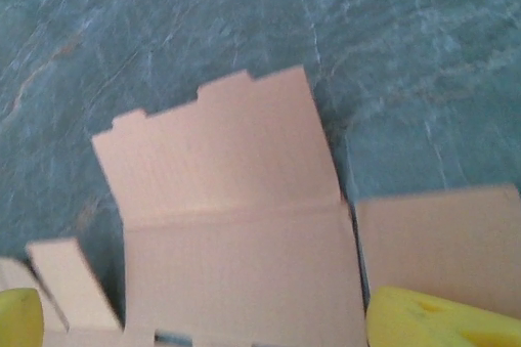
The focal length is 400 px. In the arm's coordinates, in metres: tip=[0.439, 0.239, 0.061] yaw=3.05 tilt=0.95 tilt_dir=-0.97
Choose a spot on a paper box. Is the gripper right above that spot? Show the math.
Paper box: at (245, 297)
Where the gripper would land: (288, 291)
Error right in the picture ≈ -0.015 m
Error up in the picture ≈ -0.002 m
Picture right, in the arm's axes = (cos(yaw), sin(yaw)) = (cos(3.05), sin(3.05)) = (-0.996, 0.091)
Picture up, in the arm's axes = (-sin(yaw), cos(yaw)) = (-0.091, -0.996)
Move = error right × picture right + error up × picture up = -0.015 × (-0.996, 0.091) + (-0.002) × (-0.091, -0.996) = (0.015, 0.001) m
New position = tip + move = (0.439, 0.239) + (0.015, 0.001) = (0.454, 0.240) m
Length of the move = √(0.015² + 0.001²) = 0.015 m
Lined up (within 0.02 m)? 0.015 < 0.02, so yes
